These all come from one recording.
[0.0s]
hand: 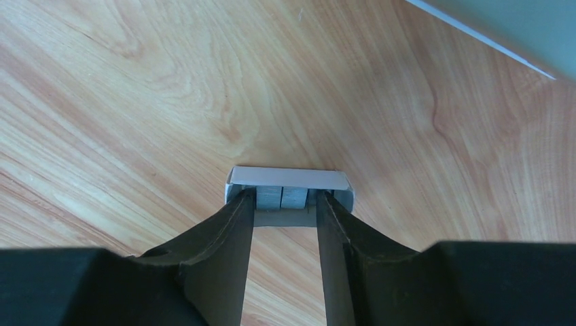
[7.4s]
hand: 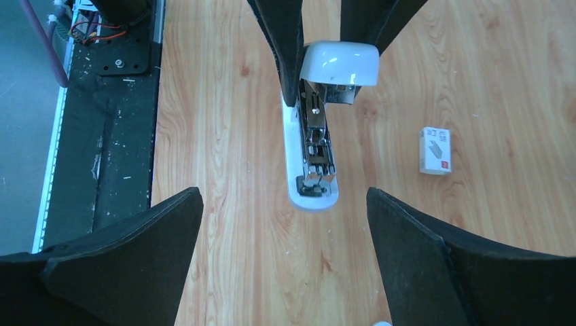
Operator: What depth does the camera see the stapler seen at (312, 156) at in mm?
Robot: about 158 mm
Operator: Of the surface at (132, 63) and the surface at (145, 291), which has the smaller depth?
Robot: the surface at (145, 291)
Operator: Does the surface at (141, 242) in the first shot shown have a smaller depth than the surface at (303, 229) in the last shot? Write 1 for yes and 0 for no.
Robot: 1
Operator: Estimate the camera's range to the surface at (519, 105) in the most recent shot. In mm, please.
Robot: about 373 mm
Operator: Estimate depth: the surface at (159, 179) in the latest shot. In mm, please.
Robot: about 354 mm
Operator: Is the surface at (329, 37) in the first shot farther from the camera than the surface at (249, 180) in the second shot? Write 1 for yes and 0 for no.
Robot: 0
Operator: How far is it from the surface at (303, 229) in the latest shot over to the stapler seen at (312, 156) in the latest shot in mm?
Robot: about 197 mm
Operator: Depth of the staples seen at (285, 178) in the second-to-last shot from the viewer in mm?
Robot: about 138 mm
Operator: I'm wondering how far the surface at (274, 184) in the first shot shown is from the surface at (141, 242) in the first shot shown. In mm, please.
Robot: about 96 mm
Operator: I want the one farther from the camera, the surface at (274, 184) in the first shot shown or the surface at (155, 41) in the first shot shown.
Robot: the surface at (274, 184) in the first shot shown
